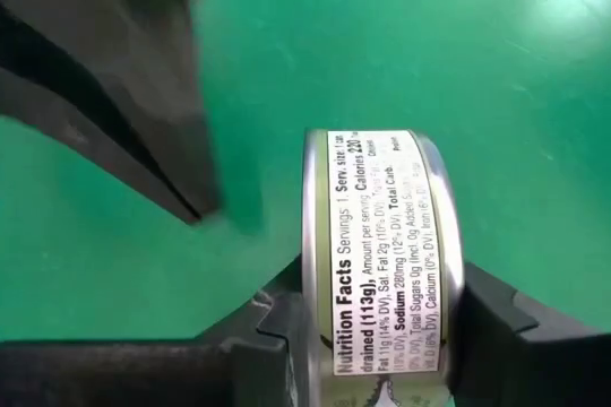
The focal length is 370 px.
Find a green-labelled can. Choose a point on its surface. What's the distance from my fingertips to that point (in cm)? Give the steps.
Where the fingertips would meet: at (381, 263), depth ≈ 10.9 cm
Green-labelled can: at (383, 241), depth ≈ 7.6 cm
Ahead = object depth - fingertip depth = 7.6 - 10.9 = -3.3 cm
Right of the fingertips ≈ -0.3 cm
Down from the fingertips ≈ -1.0 cm
Distance = √(ahead² + right² + down²) = √((-3.3)² + (-0.3)² + (-1.0)²) = 3.5 cm
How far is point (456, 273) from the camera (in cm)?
7.6
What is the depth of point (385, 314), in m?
0.073
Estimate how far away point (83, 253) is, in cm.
16.9
